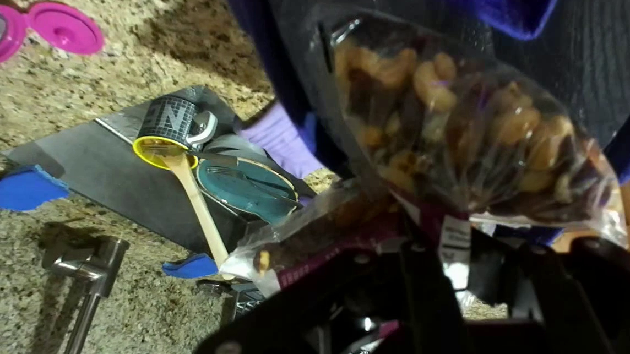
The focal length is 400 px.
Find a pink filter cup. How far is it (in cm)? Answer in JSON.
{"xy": [57, 21], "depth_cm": 33.8}
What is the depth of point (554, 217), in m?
0.133
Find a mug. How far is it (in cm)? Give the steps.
Location: (179, 126)
Opposite edges: (143, 121), (199, 145)
Span in pixels = √((199 - 143)² + (145 - 121)²) = 61 px
Actual span ≈ 9.3 cm
Depth = focal length × actual span / span in pixels = 400 × 9.3 / 61 = 61.0 cm
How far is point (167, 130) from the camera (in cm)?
60.0
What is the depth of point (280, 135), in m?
0.423
